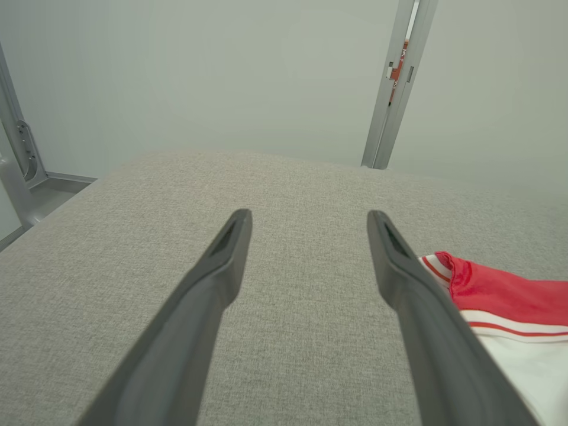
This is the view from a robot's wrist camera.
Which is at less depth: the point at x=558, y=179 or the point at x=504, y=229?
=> the point at x=504, y=229
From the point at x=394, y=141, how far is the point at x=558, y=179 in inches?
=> 18.1 in
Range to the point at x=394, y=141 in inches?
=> 28.7 in
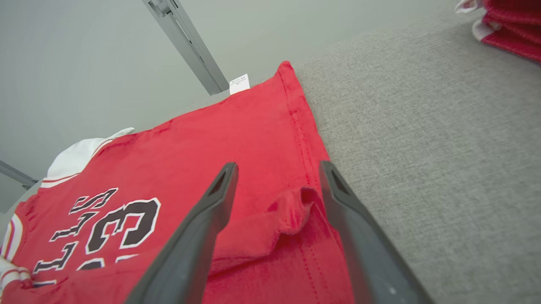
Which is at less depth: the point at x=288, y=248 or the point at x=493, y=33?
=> the point at x=288, y=248
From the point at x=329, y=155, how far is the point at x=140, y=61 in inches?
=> 24.8 in
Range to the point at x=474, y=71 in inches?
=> 5.7 in
